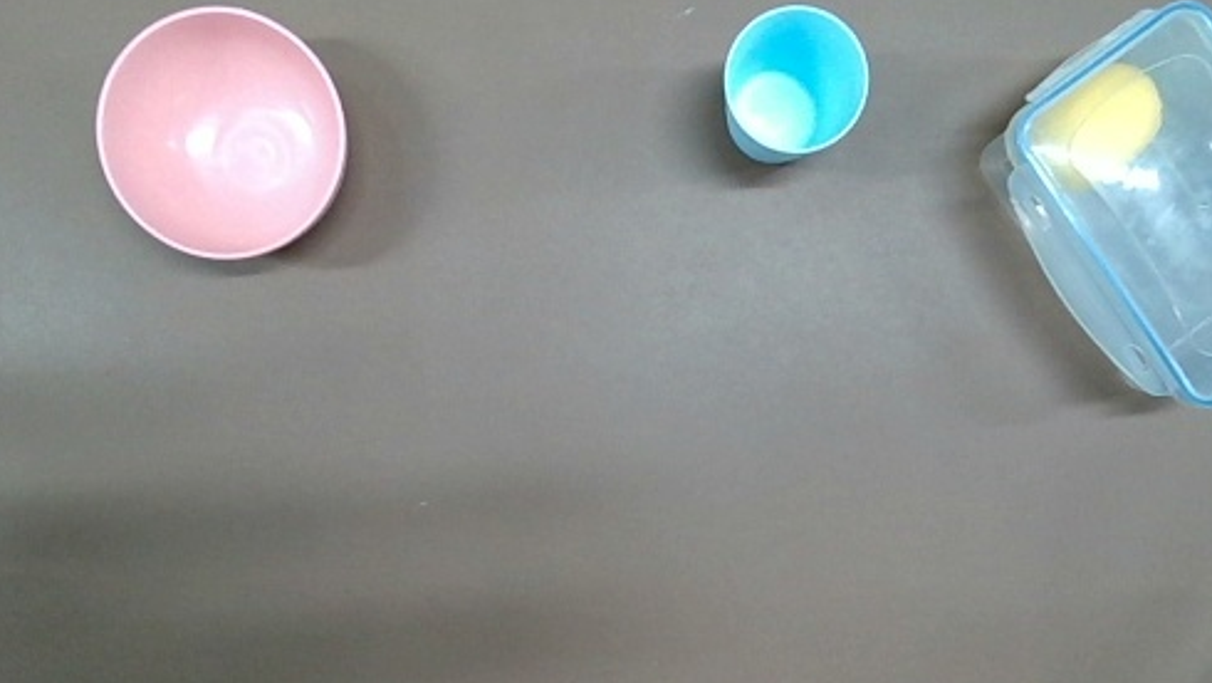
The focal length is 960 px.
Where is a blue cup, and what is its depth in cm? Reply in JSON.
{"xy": [797, 63], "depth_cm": 55.4}
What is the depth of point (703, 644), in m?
0.607
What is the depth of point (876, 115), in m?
0.578
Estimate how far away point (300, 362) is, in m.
0.582
